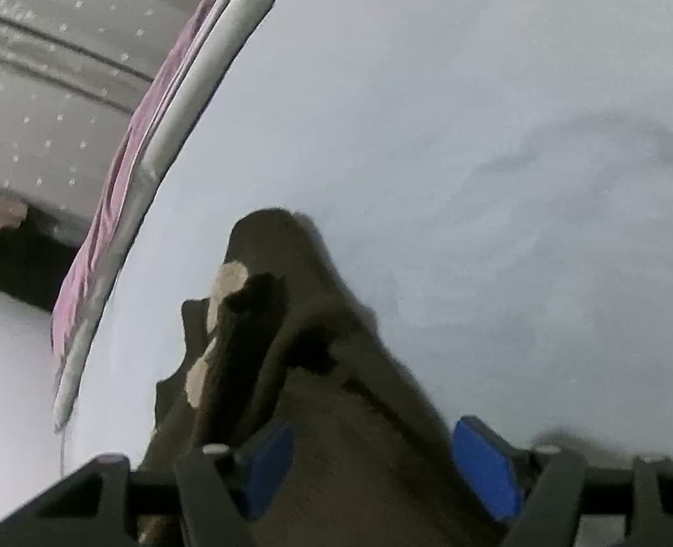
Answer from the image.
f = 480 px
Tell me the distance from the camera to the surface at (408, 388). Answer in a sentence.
The depth is 182 mm.
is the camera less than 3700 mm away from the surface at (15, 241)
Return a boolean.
True
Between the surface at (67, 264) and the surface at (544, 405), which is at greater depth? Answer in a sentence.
The surface at (67, 264), it's more distant.
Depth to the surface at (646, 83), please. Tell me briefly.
Depth: 150 mm.
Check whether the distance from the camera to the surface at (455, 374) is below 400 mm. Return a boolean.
True
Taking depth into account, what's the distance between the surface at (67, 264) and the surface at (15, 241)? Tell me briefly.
roughly 341 mm
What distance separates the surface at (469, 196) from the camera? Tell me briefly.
Looks like 216 mm.
